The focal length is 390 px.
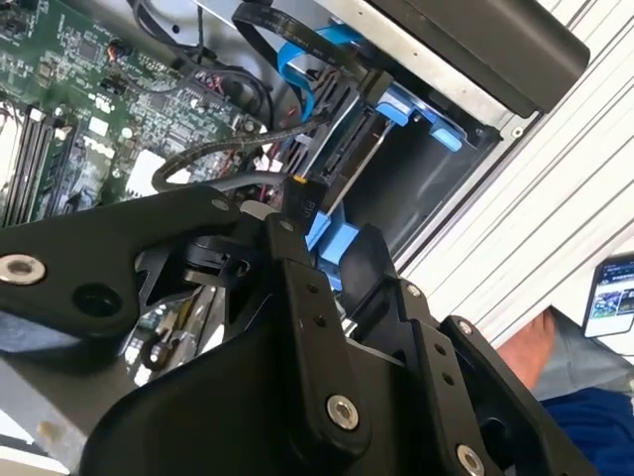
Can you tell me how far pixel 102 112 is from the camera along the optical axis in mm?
320

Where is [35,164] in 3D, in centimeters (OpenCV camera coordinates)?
(-23.3, -6.0, 32.3)

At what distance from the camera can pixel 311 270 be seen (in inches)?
3.85

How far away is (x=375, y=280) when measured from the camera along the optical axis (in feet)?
0.425

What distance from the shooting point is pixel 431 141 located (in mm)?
255

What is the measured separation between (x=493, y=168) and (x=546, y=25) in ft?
0.208

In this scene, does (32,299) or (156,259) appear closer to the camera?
(32,299)

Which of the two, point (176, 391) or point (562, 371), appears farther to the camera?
point (562, 371)

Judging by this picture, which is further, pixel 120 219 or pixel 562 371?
pixel 562 371

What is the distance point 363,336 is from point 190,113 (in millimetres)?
264

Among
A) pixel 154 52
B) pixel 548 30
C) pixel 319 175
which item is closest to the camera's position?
pixel 548 30

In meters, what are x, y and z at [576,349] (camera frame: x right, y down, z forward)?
(0.487, 0.211, 0.726)

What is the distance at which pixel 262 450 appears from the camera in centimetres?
6.2

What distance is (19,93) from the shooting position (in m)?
0.311

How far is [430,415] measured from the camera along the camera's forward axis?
0.077 meters

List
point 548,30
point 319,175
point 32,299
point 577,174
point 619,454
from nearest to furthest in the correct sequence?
point 32,299 → point 548,30 → point 319,175 → point 577,174 → point 619,454

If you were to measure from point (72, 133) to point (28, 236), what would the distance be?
0.307 metres

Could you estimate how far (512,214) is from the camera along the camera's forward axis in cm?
39.4

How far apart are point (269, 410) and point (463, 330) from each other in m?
0.068

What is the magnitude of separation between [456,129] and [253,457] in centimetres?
17.9

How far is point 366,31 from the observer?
0.158 m

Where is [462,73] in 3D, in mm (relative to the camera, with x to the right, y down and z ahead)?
(63, -70, 168)

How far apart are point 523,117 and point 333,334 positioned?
0.497 ft
